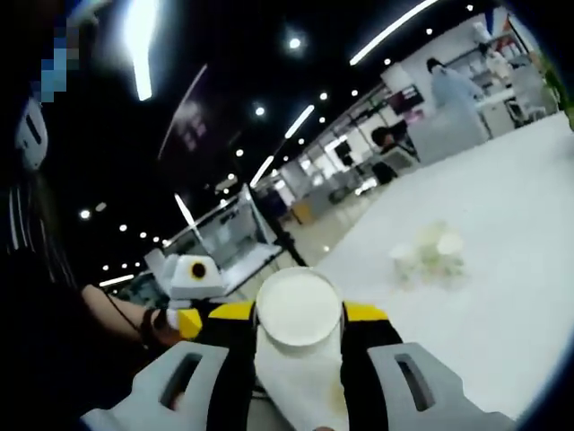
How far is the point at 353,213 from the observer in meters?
4.113

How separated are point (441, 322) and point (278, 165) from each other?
5516 mm

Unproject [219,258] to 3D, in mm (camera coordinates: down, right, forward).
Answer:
(1214, -2376, 5385)

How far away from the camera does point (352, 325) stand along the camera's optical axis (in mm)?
82

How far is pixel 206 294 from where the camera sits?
23.2cm

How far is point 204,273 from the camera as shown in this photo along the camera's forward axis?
0.242 metres

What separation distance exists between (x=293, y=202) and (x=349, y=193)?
5.356 feet

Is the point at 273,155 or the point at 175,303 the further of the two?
the point at 273,155

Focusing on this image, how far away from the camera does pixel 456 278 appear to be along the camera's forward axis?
0.208 meters

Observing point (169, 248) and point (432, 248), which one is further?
point (169, 248)

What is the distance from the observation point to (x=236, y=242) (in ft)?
17.497

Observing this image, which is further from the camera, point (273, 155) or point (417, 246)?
point (273, 155)

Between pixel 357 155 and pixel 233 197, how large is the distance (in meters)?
3.813

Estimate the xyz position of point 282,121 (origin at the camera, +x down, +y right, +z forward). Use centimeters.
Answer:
(-235.8, -34.8, 422.4)

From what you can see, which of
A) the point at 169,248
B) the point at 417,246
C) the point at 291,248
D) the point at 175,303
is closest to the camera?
the point at 175,303

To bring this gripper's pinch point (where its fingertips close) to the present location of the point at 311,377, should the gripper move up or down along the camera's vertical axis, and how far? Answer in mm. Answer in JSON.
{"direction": "down", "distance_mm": 222}

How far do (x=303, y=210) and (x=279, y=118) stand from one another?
8.625 ft

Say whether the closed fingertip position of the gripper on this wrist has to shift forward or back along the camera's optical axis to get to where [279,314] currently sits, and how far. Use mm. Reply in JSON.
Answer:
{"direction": "back", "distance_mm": 30}

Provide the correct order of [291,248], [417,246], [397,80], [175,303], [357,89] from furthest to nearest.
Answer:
[357,89] → [397,80] → [291,248] → [417,246] → [175,303]

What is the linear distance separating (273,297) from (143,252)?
6.318 metres

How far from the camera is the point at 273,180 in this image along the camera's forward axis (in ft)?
18.020

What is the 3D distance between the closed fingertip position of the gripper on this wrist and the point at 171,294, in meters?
0.210

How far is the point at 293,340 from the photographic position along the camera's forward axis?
8.7 cm

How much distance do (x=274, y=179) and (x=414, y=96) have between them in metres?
4.281

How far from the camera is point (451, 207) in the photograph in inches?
16.56

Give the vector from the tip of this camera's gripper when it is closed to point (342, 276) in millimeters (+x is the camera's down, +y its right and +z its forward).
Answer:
(115, 121, 405)

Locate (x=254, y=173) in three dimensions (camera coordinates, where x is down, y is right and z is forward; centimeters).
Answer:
(-133.6, -128.8, 551.1)
